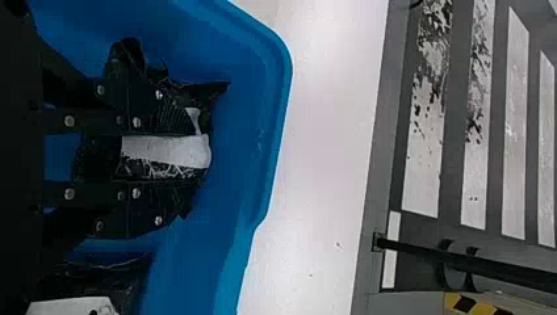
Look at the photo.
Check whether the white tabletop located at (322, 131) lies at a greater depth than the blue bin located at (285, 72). yes
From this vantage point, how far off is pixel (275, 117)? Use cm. That's 18.0 cm.
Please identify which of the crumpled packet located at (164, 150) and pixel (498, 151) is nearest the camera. The nearer one is the crumpled packet located at (164, 150).
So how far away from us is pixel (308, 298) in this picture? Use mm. Around 271 mm.
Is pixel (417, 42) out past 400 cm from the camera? no
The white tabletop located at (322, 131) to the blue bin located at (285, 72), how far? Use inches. 4.7 in or so.
